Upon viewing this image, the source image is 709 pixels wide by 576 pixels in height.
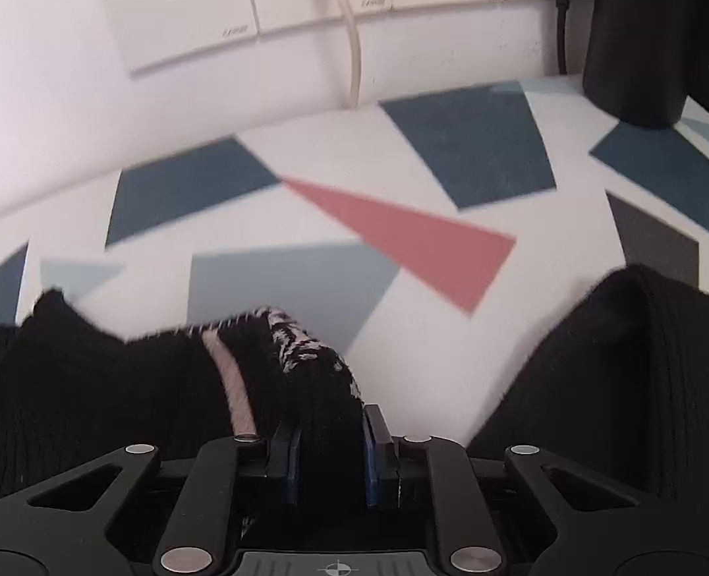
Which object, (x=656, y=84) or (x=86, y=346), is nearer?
(x=86, y=346)

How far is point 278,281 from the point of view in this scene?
227mm

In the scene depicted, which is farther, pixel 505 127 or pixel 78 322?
pixel 505 127

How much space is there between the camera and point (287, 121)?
315 millimetres

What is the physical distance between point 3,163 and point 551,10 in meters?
0.408

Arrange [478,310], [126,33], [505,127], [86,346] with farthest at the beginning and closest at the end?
[505,127] > [126,33] > [478,310] > [86,346]

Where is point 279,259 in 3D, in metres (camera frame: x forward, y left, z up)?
(0.236, 0.036, 0.014)

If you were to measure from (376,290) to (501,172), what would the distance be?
0.109 m

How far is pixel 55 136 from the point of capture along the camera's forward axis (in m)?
0.274

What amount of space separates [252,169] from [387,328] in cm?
13.9

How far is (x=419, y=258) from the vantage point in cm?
22.9

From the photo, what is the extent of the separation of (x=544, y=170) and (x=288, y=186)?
147mm

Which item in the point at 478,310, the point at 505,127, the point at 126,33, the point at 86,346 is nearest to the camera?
the point at 86,346

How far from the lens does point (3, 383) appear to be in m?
0.167

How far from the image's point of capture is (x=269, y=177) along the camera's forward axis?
278 mm

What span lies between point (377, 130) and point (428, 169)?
5.0cm

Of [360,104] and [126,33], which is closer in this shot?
[126,33]

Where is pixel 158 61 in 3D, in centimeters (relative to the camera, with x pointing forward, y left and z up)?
(26.4, 11.9, 14.0)

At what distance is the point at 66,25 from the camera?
0.226m

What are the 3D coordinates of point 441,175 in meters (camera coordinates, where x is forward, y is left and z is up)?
(0.266, -0.048, 0.062)

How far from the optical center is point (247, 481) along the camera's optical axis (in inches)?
3.32

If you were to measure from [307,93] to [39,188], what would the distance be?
0.202 meters

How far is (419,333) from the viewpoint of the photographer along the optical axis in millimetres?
203
